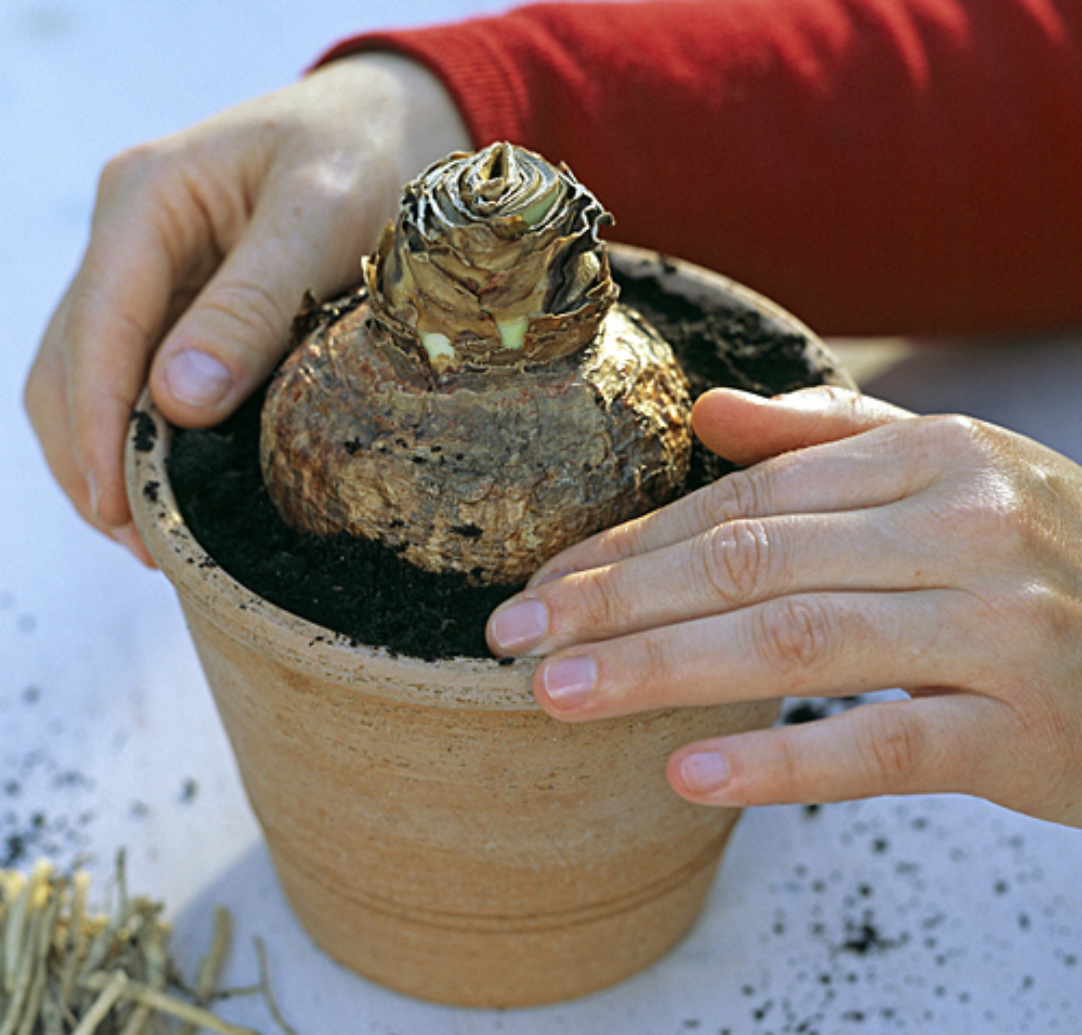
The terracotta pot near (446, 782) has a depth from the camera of 38.4 centimetres.
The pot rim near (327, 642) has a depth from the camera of 36.1 centimetres.
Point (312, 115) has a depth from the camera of 46.7 centimetres.
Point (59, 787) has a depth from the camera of 49.5 centimetres.
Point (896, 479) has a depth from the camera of 37.5 centimetres.
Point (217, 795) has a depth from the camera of 49.6 centimetres.
